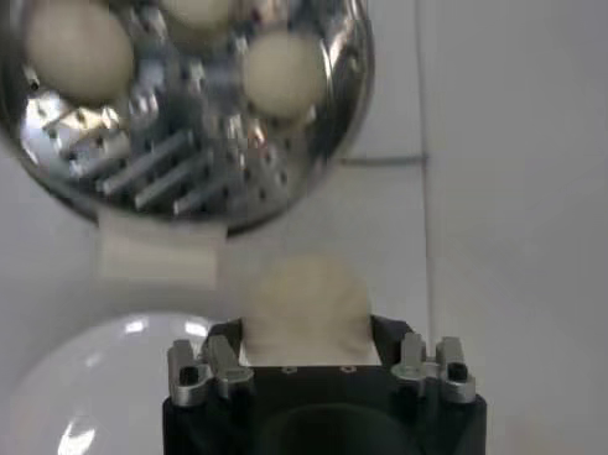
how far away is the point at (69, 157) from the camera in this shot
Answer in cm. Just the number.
31.7
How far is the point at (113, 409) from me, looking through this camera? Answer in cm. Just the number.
41.5
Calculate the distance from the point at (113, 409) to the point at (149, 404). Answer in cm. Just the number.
3.6
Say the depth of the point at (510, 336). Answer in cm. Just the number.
43.6
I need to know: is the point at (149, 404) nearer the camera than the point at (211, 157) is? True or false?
false
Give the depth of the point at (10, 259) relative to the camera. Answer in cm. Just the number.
41.7
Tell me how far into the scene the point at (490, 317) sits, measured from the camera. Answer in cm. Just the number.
46.3
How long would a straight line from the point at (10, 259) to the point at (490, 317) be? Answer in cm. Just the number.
52.8
